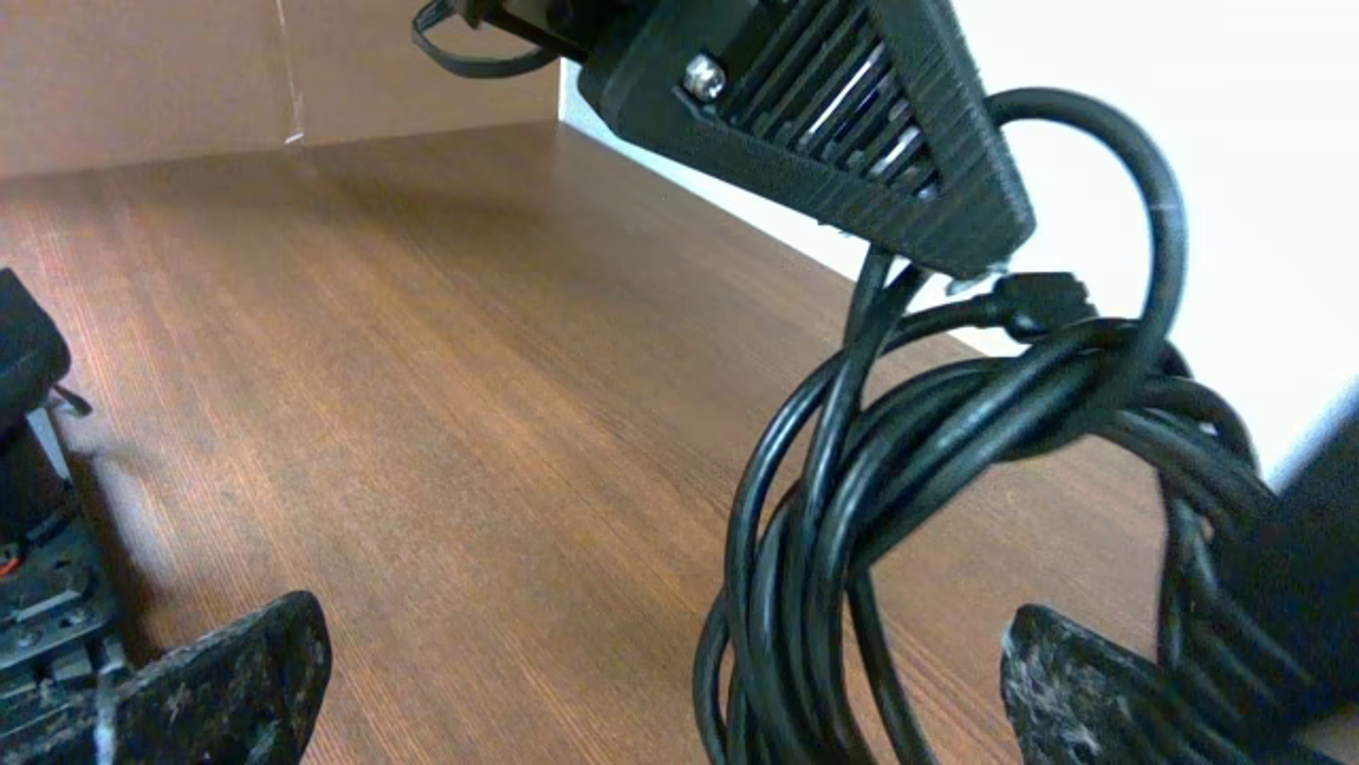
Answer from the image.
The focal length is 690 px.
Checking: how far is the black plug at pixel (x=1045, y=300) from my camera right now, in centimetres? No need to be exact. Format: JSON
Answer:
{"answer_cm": 12}
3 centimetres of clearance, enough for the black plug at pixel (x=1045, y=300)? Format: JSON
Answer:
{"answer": true}
